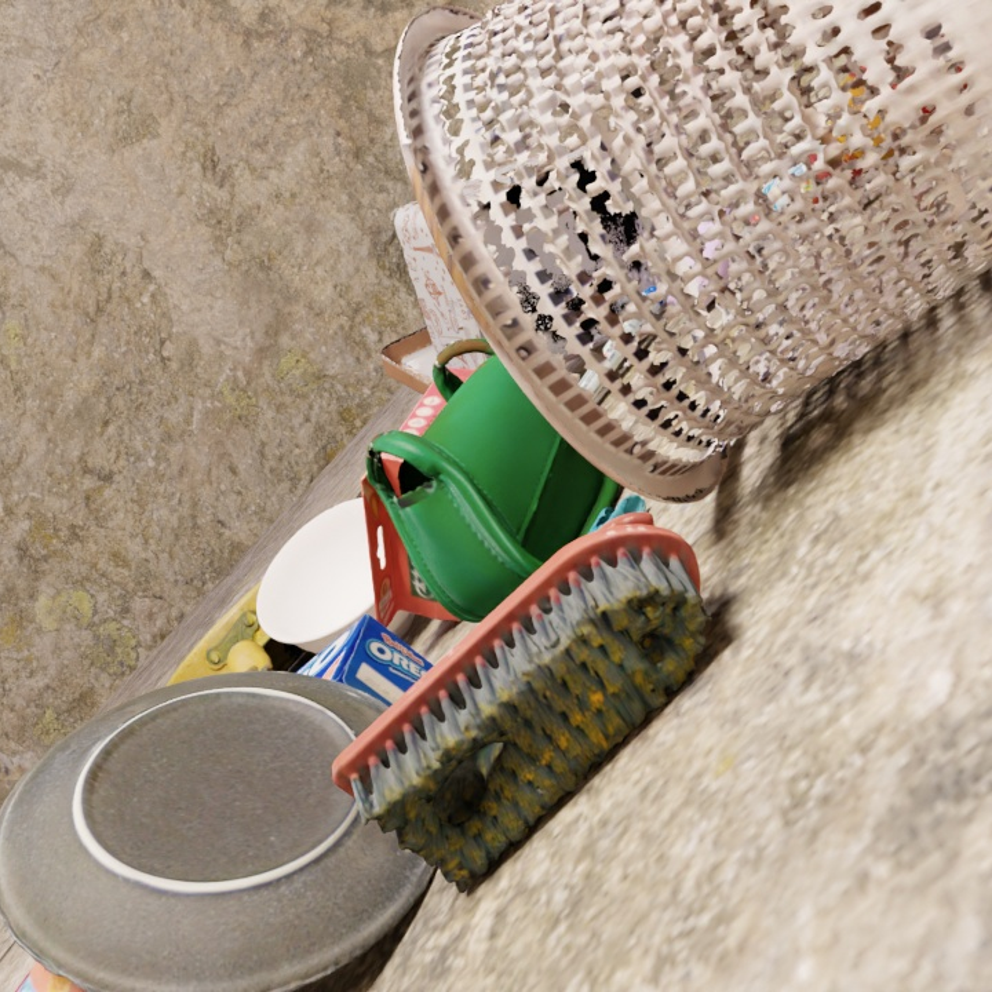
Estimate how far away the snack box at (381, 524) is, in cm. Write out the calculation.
Edge pixels: (428, 387), (441, 621)
True size: about 13.7 cm
Size in pixels = sqrt((441 - 428)^2 + (621 - 387)^2) = 234 px
Focal length: about 1260 px
Depth = focal length * true size / size in pixels = 1260 * 13.7 / 234 = 73.8 cm
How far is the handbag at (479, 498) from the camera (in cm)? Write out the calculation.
Edge pixels: (439, 355), (599, 525)
True size: about 11.8 cm
Size in pixels = sqrt((599 - 439)^2 + (525 - 355)^2) = 233 px
Depth = focal length * true size / size in pixels = 1260 * 11.8 / 233 = 63.8 cm
